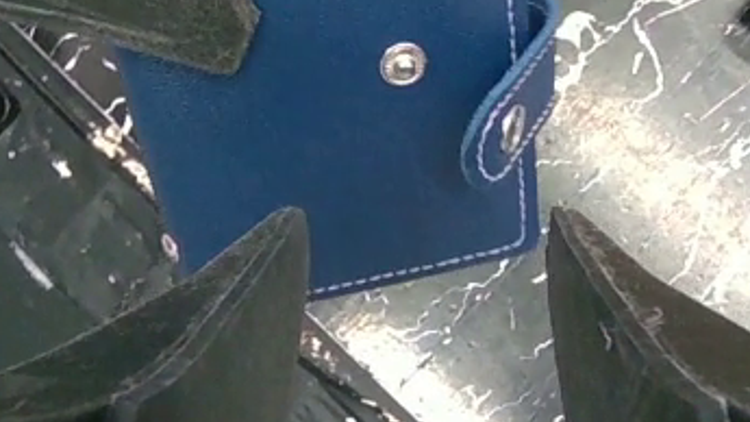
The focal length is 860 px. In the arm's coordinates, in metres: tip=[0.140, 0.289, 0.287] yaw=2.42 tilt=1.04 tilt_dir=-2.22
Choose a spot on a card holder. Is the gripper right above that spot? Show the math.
Card holder: pixel (385, 103)
Going straight down, the gripper lands at: (443, 236)
Error right in the picture ~ -0.008 m
Error up in the picture ~ 0.025 m
Picture right, in the arm's axes = (cos(yaw), sin(yaw)) = (cos(2.42), sin(2.42)) = (-0.751, 0.661)
Picture up, in the arm's axes = (-sin(yaw), cos(yaw)) = (-0.661, -0.751)
Move = error right * picture right + error up * picture up = -0.008 * (-0.751, 0.661) + 0.025 * (-0.661, -0.751) = (-0.011, -0.024) m
Goal = tip + move = (0.140, 0.289) + (-0.011, -0.024) = (0.129, 0.265) m
Distance to move = sqrt((-0.011)**2 + (-0.024)**2) = 0.026 m
Lined up (within 0.02 m)? 0.026 >= 0.02, so no
